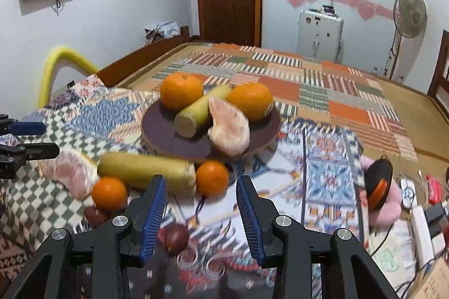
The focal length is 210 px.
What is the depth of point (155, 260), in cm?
15.2
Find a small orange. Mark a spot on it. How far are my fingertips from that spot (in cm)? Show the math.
Where the fingertips would meet: at (200, 188), depth ≈ 12.9 cm
Small orange: at (212, 174), depth ≈ 19.6 cm
Forward = object depth − fingertip depth = 19.6 − 12.9 = 6.7 cm
Right of the fingertips ≈ 1.1 cm
Down from the fingertips ≈ 0.5 cm
Total distance = √(forward² + right² + down²) = √(6.7² + 1.1² + 0.5²) = 6.8 cm
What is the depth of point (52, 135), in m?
0.300
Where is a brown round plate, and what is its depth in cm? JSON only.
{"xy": [159, 134], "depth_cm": 27.5}
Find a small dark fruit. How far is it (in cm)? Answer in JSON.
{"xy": [176, 237], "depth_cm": 15.8}
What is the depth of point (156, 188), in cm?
10.0
